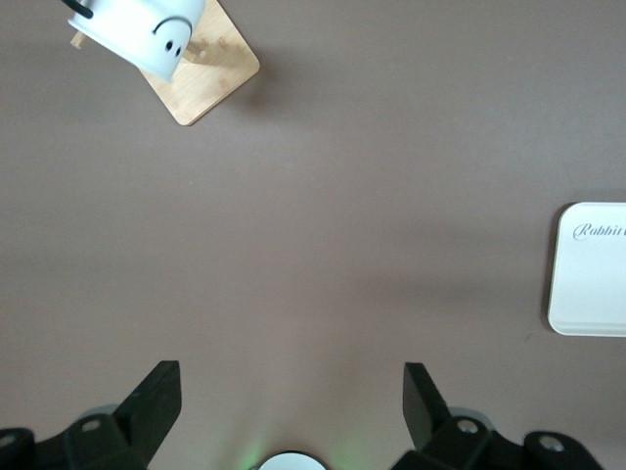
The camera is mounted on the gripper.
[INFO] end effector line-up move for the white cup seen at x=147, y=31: left by 13cm and up by 22cm
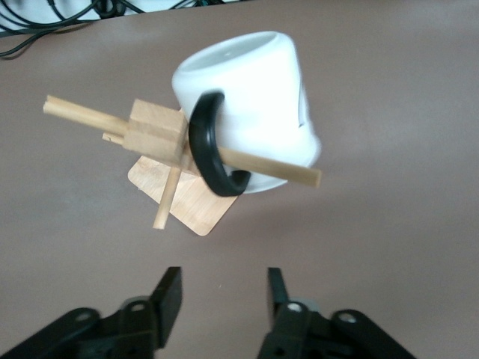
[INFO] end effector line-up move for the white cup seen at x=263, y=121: right by 2cm and up by 10cm
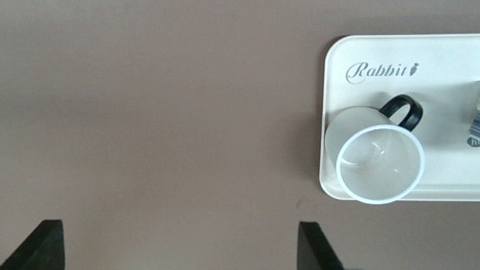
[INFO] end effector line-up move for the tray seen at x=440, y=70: right by 30cm and up by 6cm
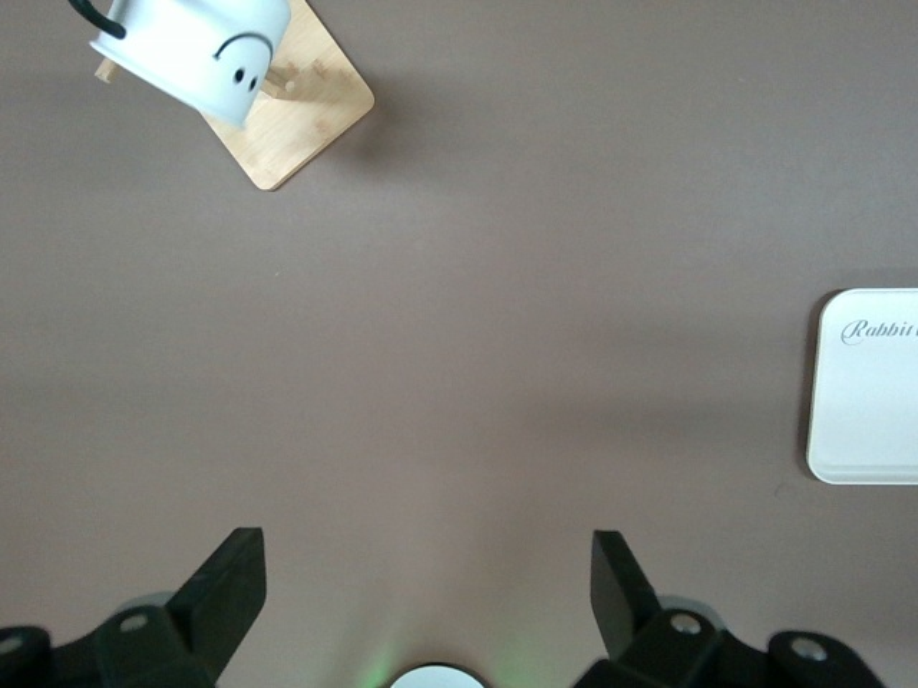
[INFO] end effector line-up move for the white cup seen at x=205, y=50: left by 14cm and up by 22cm
